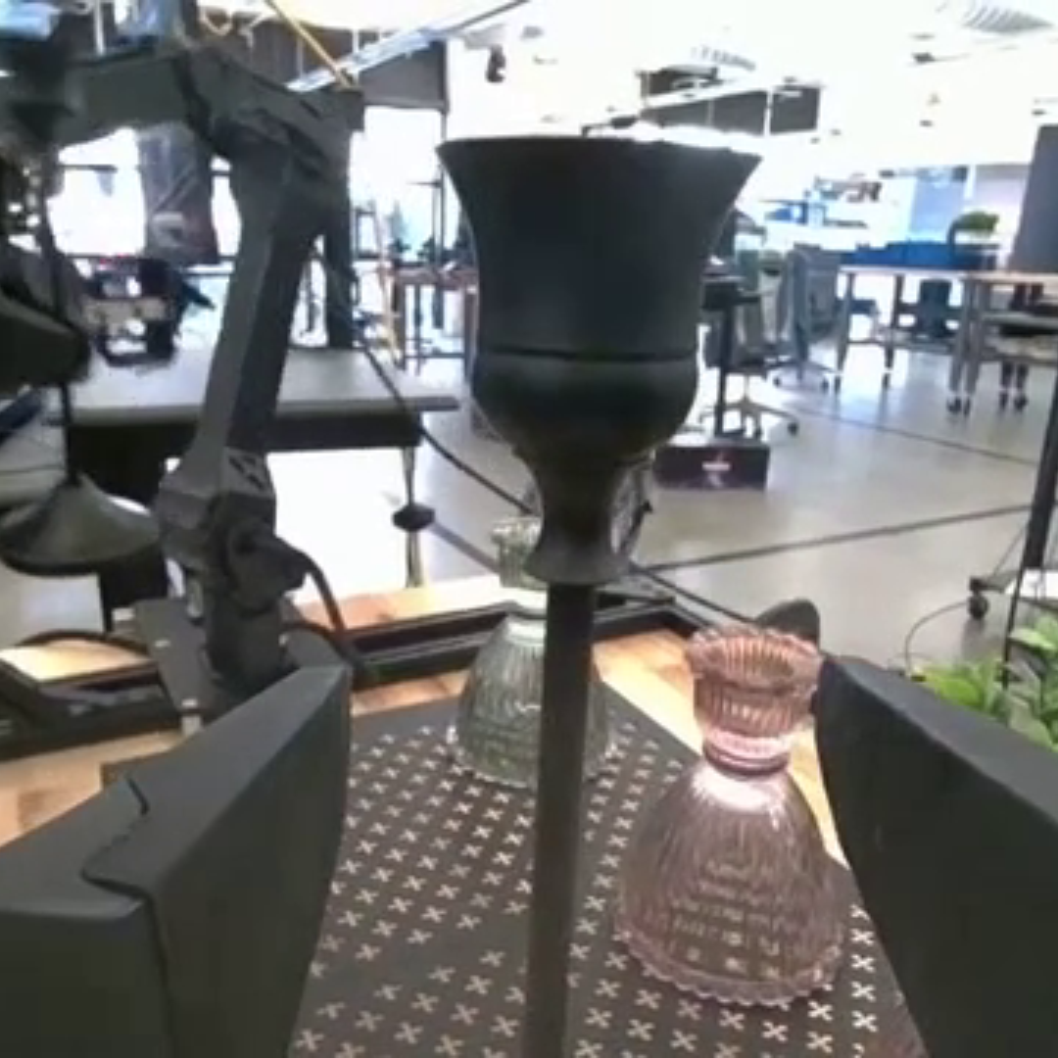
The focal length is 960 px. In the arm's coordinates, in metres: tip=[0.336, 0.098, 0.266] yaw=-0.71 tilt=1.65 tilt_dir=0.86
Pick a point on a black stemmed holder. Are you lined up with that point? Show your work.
Black stemmed holder: at (592, 210)
Spot straight below the gripper: (590, 701)
Gap right in the picture ~ -0.003 m
Gap up in the picture ~ -0.006 m (measured in the arm's xy plane; from this camera angle, the point appears above the landing spot)
Picture right, in the arm's axes = (cos(yaw), sin(yaw)) = (cos(-0.71), sin(-0.71)) = (0.758, -0.652)
Picture up, in the arm's axes = (-sin(yaw), cos(yaw)) = (0.652, 0.758)
Move = gap right * picture right + gap up * picture up = -0.003 * (0.758, -0.652) + (-0.006) * (0.652, 0.758) = (-0.006, -0.003) m
Target = tip + move = (0.336, 0.098) + (-0.006, -0.003) = (0.330, 0.095) m
Distance to move = sqrt((-0.006)**2 + (-0.003)**2) = 0.007 m
Lined up (within 0.02 m)? 0.007 < 0.02, so yes
